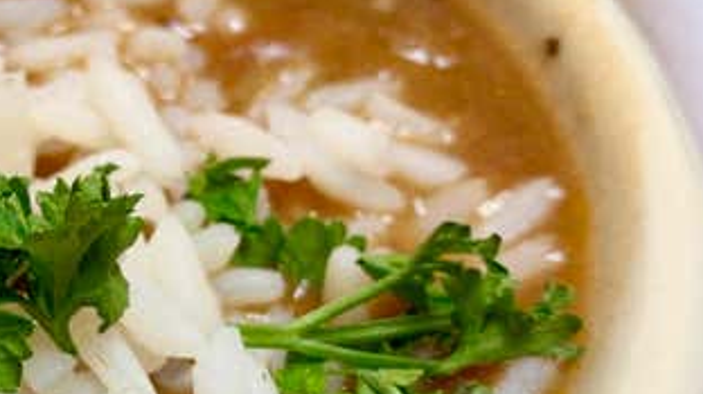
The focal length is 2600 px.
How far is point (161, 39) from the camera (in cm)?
21.1
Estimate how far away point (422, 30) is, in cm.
21.4
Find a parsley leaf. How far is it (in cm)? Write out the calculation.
Location: (435, 314)
Edge pixels: (242, 332), (571, 300)
Size in the image = √((571 - 242)² + (332 - 300)²) = 331 px
True size ≈ 2.3 cm
Distance = focal length · true size / size in the image = 2600 · 2.3 / 331 = 18.1 cm
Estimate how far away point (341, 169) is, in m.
0.198
